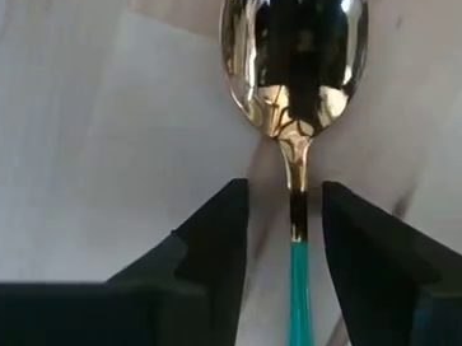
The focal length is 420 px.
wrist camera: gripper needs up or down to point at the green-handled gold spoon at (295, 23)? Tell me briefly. Up, in the camera frame.
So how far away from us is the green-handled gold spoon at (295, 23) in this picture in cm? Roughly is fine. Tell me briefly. Its depth is about 9 cm.
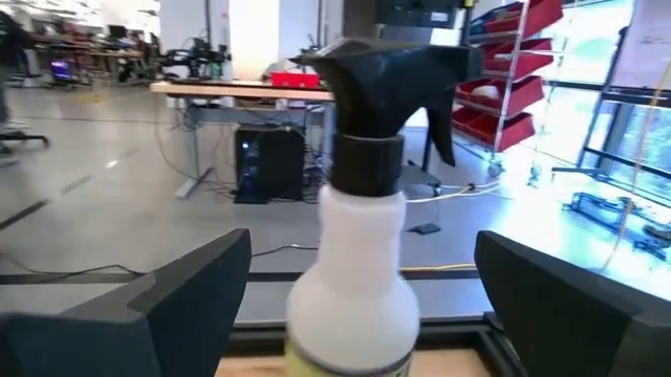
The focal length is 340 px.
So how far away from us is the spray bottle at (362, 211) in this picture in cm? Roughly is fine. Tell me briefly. Its depth is about 16 cm.
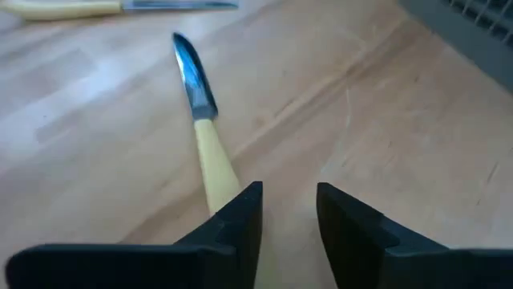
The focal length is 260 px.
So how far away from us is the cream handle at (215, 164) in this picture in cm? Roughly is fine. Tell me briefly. Its depth is about 14 cm.
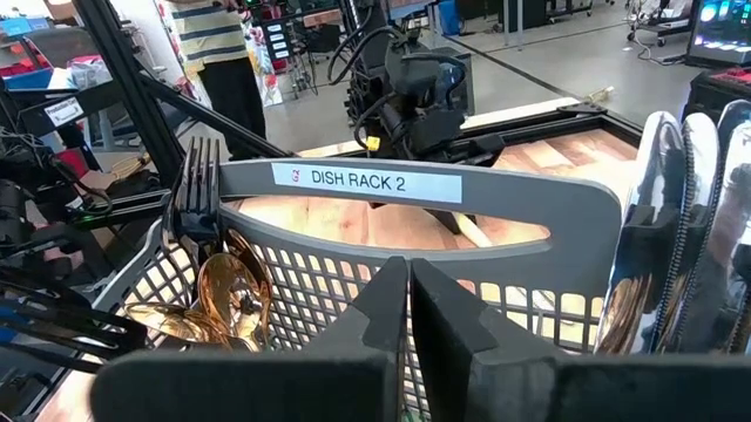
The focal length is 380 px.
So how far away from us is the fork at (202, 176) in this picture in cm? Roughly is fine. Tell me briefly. Its depth is about 22 cm.
